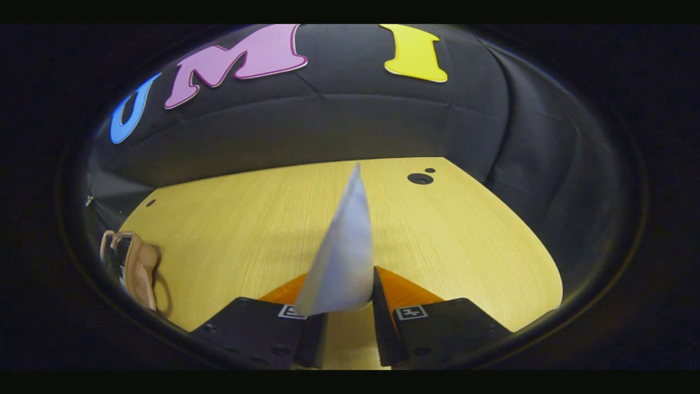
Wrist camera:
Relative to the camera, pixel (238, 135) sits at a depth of 359mm.
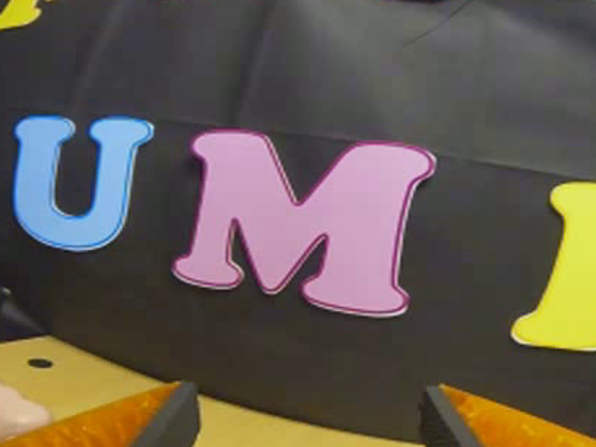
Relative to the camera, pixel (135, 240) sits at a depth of 761mm.
